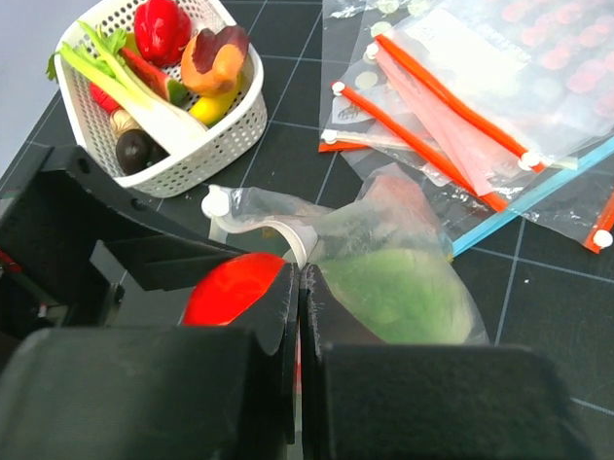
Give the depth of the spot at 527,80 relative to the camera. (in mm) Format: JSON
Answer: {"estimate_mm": 414}
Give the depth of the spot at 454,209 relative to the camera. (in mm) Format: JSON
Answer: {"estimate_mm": 390}
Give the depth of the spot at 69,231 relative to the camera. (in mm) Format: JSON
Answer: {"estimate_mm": 181}
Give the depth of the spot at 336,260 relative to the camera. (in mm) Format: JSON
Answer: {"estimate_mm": 188}
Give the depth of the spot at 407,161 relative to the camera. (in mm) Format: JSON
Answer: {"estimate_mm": 424}
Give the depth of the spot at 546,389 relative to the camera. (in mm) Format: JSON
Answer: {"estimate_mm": 32}
